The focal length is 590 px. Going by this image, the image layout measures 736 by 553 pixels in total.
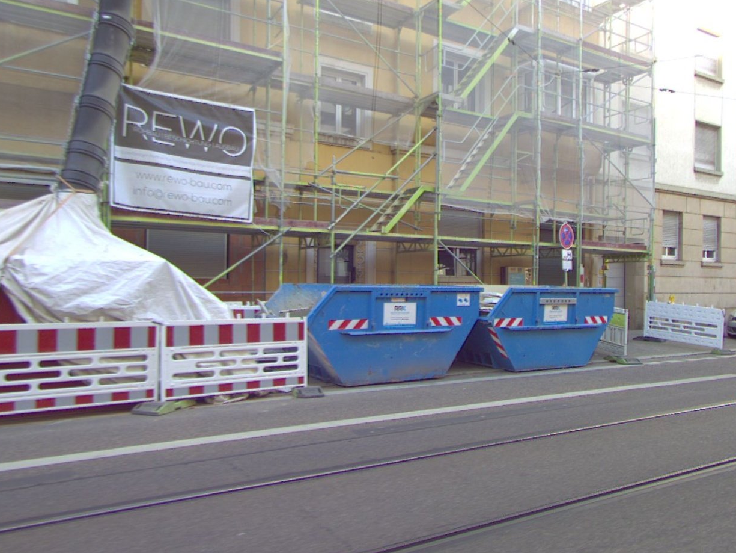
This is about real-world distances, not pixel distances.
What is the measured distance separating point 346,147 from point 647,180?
8929mm

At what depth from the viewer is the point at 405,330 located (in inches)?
384

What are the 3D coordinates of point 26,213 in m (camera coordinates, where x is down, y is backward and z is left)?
(-0.75, -7.31, 4.30)

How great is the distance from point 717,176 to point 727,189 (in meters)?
0.67

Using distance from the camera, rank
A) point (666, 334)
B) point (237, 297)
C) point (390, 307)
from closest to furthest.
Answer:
point (390, 307) < point (237, 297) < point (666, 334)

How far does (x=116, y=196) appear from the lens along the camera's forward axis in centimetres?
935

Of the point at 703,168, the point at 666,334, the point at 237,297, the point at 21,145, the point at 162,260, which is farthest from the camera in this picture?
the point at 703,168

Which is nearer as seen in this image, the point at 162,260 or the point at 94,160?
the point at 94,160

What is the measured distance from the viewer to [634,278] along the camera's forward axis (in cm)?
2003

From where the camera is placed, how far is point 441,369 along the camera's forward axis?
10438 mm

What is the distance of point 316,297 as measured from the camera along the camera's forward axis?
10.8 metres

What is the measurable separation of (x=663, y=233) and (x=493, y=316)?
13.2 m

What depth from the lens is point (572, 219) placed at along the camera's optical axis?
50.3ft

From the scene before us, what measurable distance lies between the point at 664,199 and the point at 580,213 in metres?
4.60

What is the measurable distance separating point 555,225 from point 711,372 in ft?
17.4

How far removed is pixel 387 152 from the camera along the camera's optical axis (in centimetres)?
1454

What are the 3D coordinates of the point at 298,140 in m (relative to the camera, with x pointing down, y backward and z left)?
(-2.92, -13.23, 1.58)

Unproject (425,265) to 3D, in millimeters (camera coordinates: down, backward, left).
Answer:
(-273, -15071, -1453)

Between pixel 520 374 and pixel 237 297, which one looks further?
pixel 237 297

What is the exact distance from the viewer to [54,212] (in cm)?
762

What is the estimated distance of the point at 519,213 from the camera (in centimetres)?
1687

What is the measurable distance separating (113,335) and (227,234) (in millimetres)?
5590

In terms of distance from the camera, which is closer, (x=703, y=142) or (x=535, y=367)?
(x=535, y=367)
